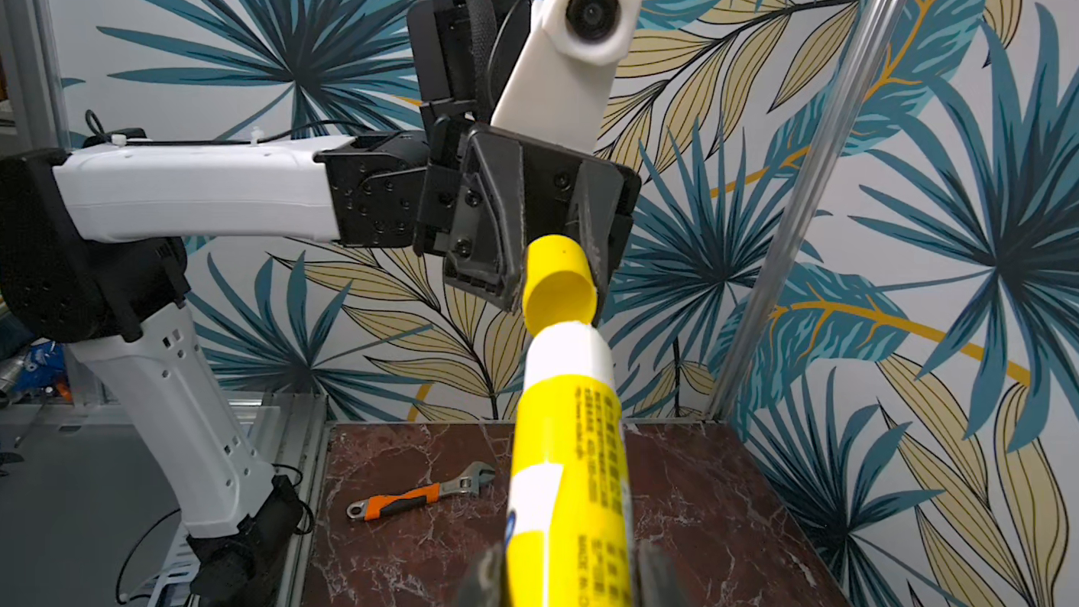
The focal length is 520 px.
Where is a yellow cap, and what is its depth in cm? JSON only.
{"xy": [561, 299], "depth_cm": 16.1}
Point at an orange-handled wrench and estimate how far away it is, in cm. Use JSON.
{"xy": [474, 477], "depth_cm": 74.5}
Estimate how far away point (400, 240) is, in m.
0.314
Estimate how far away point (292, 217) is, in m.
0.320
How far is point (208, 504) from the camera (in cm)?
43.9
